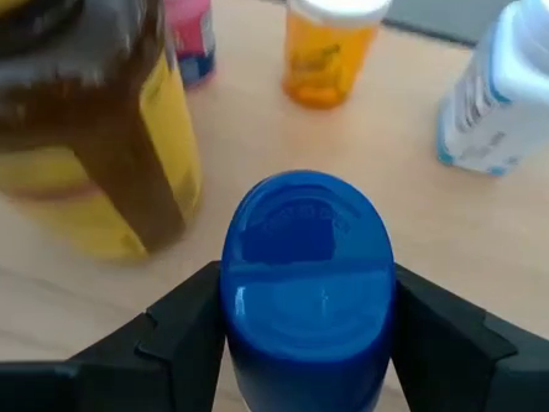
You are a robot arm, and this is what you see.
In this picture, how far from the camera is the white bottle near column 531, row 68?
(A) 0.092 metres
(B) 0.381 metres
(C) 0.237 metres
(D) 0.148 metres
D
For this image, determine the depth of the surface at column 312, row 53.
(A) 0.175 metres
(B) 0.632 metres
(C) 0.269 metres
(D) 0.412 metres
A
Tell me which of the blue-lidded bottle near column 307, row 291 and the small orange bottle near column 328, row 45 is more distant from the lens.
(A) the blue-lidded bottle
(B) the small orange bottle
B
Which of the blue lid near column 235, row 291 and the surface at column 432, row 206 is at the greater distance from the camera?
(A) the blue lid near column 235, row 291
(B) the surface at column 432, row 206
B
